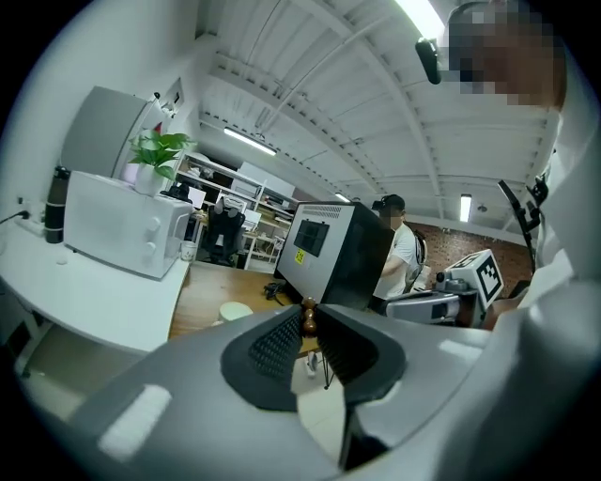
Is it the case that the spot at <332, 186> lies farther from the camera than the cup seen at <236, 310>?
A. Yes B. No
A. Yes

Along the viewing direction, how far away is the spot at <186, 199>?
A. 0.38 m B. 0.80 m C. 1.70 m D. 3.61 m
C. 1.70 m

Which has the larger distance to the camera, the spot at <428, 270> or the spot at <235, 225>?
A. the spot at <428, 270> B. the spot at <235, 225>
A. the spot at <428, 270>

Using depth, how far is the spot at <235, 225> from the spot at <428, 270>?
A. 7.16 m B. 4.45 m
B. 4.45 m

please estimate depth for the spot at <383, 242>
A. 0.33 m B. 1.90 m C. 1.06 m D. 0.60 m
D. 0.60 m

